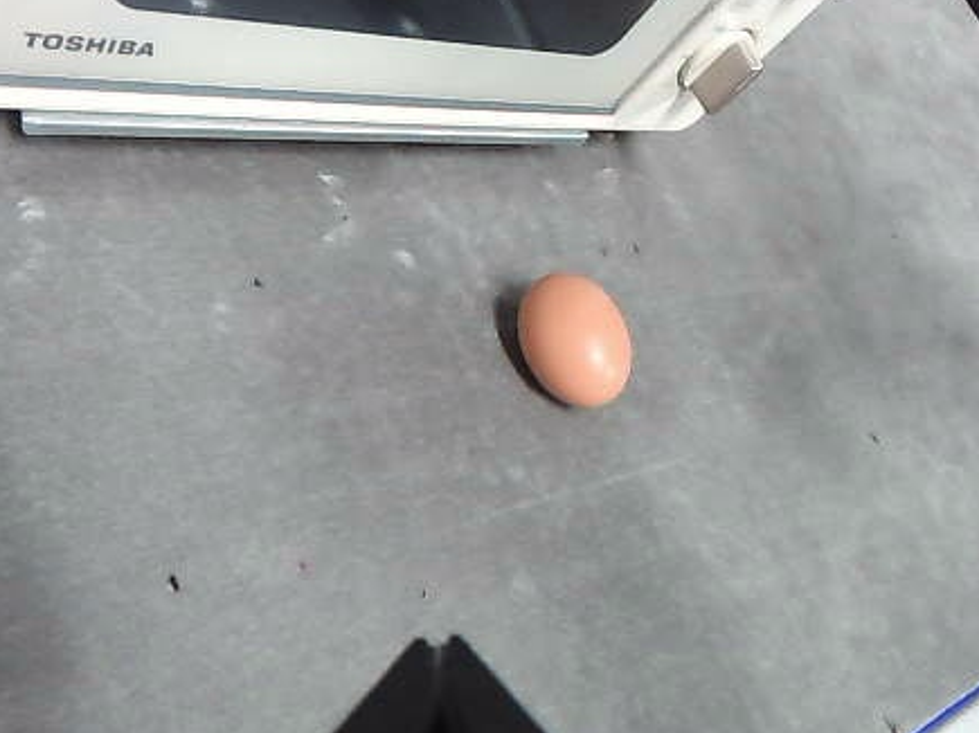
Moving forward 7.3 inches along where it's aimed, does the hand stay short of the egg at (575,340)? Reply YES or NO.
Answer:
YES.
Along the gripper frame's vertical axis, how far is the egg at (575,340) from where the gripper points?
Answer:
Down: 1.8 inches.
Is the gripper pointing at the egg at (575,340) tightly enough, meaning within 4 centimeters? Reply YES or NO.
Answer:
NO.
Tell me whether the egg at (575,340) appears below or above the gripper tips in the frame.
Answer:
Above.
